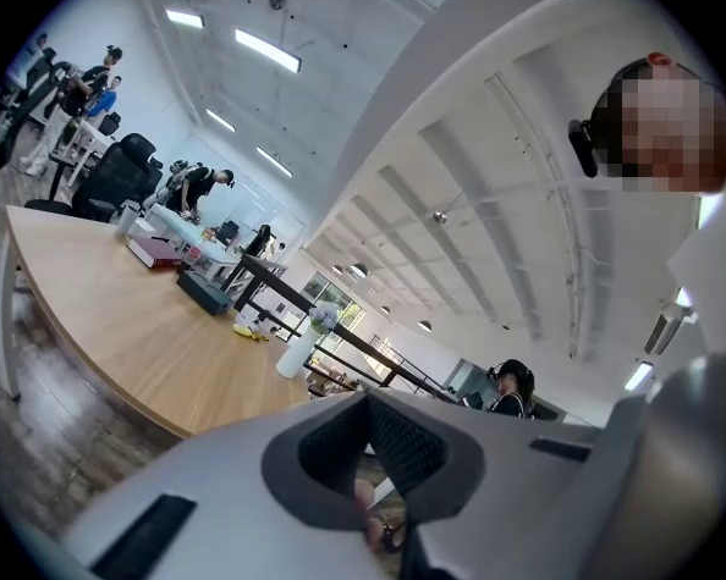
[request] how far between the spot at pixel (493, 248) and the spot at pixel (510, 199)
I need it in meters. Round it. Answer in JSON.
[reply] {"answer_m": 1.3}
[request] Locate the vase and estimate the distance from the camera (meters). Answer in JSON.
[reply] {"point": [296, 353], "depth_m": 0.7}
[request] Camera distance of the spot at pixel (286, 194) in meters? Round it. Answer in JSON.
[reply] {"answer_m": 5.2}
